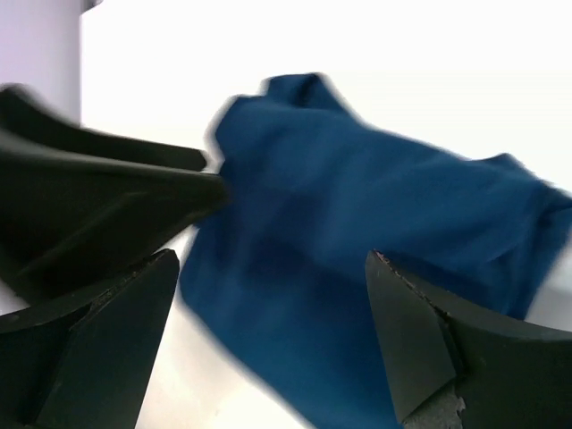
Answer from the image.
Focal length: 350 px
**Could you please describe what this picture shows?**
The picture shows a dark blue piece of fabric on a pale surface, with black gripper parts at the left and along the bottom edge.

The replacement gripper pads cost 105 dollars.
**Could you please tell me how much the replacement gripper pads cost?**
The replacement gripper pads cost 105 dollars.

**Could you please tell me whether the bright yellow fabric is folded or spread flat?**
The fabric is actually dark blue rather than yellow, and it looks folded or bunched up.

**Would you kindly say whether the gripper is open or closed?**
The gripper appears to be open, with its fingers apart.

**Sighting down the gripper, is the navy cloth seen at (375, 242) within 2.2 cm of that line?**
no

